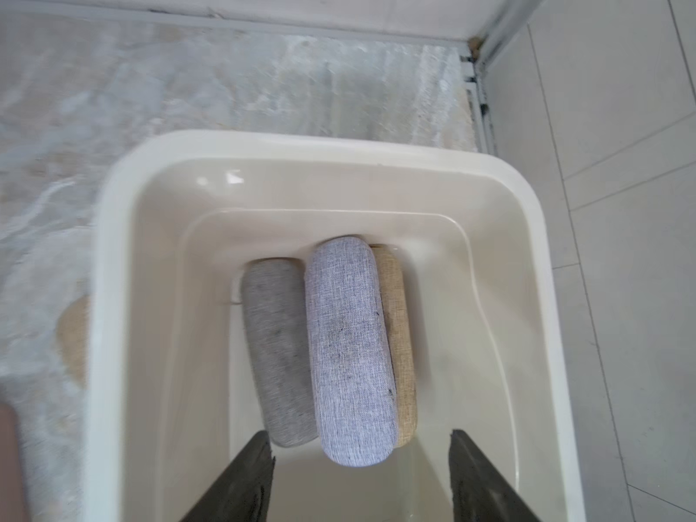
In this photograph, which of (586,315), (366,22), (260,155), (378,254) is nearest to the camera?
(260,155)

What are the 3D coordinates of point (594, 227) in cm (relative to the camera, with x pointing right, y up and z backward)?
(27.2, 3.4, -31.7)

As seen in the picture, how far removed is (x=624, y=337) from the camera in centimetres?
30.0

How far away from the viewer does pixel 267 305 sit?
0.25 meters

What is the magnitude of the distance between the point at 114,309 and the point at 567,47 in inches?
17.47

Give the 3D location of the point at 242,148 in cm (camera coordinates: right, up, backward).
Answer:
(-4.9, 4.9, -14.1)

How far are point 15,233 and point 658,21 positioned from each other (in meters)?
0.57

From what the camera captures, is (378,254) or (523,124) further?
(523,124)

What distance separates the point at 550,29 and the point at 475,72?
0.296 feet

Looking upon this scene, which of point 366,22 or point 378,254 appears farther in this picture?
point 366,22

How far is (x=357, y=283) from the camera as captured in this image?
0.691 feet

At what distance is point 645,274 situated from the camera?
0.27m

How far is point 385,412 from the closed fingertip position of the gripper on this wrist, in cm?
11.2

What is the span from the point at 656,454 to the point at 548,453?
0.26 m

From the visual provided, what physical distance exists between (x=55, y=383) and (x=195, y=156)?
0.844ft

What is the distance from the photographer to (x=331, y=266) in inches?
8.45

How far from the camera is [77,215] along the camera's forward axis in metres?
0.28

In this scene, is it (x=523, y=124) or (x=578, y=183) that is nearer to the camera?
(x=578, y=183)

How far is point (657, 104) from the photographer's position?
0.25 metres

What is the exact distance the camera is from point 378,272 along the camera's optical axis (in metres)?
0.23

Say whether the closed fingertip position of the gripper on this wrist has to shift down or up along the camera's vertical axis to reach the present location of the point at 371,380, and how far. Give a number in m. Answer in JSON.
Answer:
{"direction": "down", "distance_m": 0.021}

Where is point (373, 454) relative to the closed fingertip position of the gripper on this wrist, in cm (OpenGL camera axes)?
(1.4, -6.5, -9.7)

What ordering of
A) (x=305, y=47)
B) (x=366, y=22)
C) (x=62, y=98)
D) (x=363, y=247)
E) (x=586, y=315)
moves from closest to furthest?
(x=363, y=247)
(x=62, y=98)
(x=586, y=315)
(x=305, y=47)
(x=366, y=22)

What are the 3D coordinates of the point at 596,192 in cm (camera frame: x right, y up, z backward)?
(26.8, 6.8, -31.1)

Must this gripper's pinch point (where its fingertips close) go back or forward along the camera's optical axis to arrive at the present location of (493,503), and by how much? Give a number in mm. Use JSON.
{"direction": "back", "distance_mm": 32}

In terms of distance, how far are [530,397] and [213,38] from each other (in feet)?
1.45

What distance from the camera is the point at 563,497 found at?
5.58 inches
